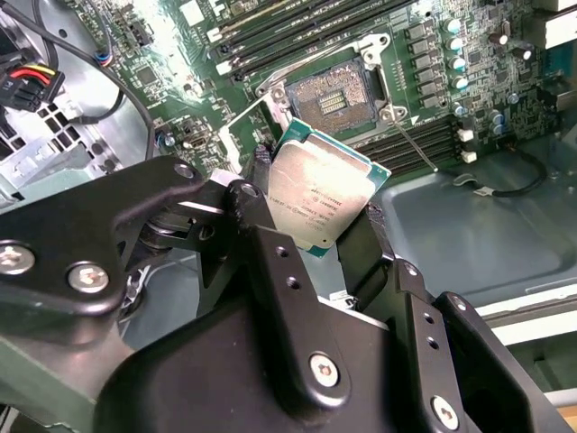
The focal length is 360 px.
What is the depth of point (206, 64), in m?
0.26
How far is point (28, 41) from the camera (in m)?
0.25
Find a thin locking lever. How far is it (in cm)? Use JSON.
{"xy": [416, 146], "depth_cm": 29.2}
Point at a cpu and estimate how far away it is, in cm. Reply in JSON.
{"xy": [315, 189], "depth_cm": 14.5}
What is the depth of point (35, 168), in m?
0.25
